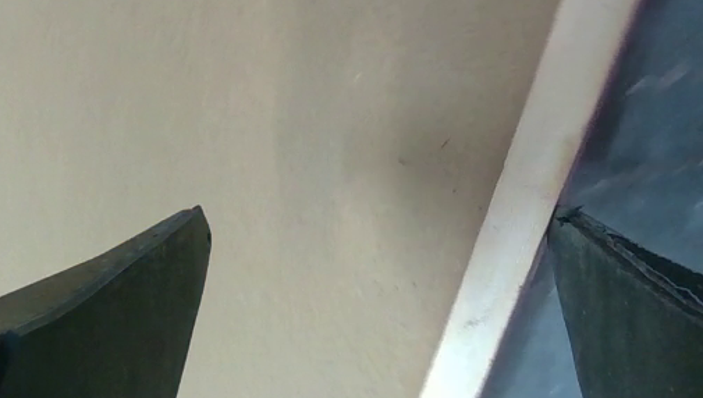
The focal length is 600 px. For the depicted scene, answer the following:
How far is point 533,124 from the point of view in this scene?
15.5 centimetres

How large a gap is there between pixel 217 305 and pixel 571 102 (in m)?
0.15

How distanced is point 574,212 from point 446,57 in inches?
2.17

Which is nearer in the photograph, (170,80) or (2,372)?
(2,372)

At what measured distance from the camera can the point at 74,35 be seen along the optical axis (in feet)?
0.76

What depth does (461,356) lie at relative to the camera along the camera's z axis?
0.602 ft

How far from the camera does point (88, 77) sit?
0.764ft

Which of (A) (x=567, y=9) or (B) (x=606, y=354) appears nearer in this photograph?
(B) (x=606, y=354)

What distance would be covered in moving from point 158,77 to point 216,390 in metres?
0.12

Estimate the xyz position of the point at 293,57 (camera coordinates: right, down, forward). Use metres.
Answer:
(-0.018, -0.044, 0.186)

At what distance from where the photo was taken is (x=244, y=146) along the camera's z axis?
0.20 meters

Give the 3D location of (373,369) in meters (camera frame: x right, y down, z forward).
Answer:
(0.008, 0.055, 0.201)

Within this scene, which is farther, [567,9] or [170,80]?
[170,80]

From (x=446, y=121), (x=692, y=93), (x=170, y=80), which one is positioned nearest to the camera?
(x=692, y=93)

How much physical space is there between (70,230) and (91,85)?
0.07 m

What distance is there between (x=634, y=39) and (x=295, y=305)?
135mm

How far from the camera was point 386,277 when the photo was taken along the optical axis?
0.624ft

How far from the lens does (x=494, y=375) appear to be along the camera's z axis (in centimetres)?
18.7

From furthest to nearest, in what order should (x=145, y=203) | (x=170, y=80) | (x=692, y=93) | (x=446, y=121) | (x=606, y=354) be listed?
(x=145, y=203), (x=170, y=80), (x=446, y=121), (x=692, y=93), (x=606, y=354)

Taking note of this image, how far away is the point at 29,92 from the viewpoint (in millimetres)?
254

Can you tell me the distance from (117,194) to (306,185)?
0.09 m

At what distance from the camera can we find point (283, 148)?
19.6 cm

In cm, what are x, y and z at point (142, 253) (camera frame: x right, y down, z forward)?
(-3.8, 1.0, 11.3)
